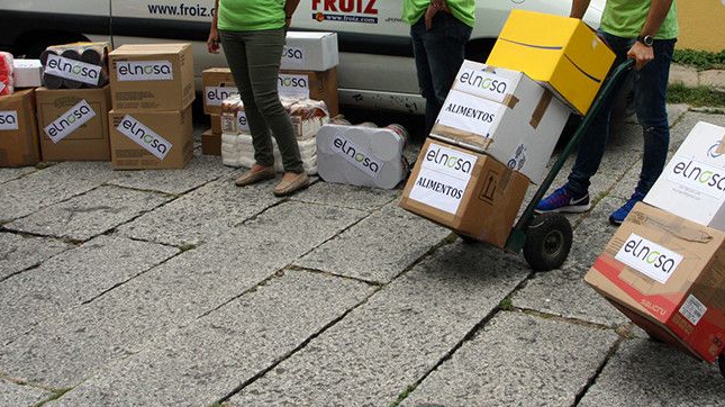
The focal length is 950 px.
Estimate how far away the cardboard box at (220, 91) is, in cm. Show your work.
Edge pixels: (219, 67), (219, 114)
Physical size ≈ 31.3 cm
Apparent size = 114 − 67 = 47 px
Distance from the camera = focal length × physical size / apparent size = 950 × 31.3 / 47 = 632.7 cm
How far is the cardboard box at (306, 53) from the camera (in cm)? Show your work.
Edge pixels: (283, 52), (339, 52)
Physical size ≈ 36.2 cm
Apparent size = 339 − 283 = 56 px
Distance from the camera = focal length × physical size / apparent size = 950 × 36.2 / 56 = 614.1 cm
